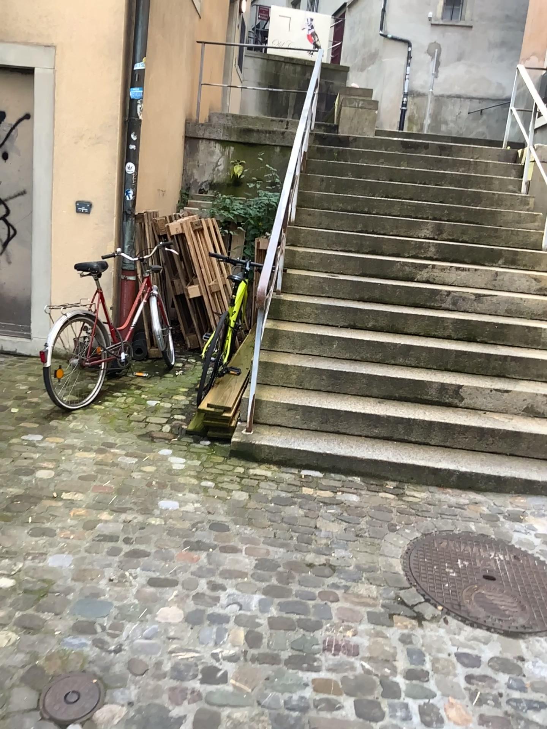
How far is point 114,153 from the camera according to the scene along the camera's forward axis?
4.59 m

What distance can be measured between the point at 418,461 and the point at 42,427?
2245mm

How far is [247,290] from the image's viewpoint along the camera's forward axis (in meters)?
4.82

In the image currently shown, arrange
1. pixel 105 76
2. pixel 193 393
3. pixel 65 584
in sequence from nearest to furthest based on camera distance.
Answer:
pixel 65 584 < pixel 193 393 < pixel 105 76

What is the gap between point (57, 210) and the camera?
4707 mm

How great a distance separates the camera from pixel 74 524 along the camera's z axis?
2.69 m

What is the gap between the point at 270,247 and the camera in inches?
183

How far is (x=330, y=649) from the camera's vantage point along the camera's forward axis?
211 centimetres

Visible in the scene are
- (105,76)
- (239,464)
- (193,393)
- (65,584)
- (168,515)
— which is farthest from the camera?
(105,76)

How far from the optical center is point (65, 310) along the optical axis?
483 cm

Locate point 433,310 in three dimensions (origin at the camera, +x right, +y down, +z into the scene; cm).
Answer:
(125, -36, 472)

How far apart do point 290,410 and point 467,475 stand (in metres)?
1.13

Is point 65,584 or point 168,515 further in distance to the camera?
point 168,515

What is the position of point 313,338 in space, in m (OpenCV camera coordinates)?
(0.30, -0.13, 4.39)

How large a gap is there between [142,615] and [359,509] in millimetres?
1315

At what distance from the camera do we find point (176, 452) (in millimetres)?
3506

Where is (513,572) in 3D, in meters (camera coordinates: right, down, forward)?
(1.07, 0.96, 2.70)

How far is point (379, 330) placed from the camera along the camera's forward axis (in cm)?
454

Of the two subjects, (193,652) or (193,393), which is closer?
(193,652)

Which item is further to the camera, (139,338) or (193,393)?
(139,338)

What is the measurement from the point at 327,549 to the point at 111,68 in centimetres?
376

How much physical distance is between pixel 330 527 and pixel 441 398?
4.83 feet

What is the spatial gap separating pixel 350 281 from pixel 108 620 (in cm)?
337
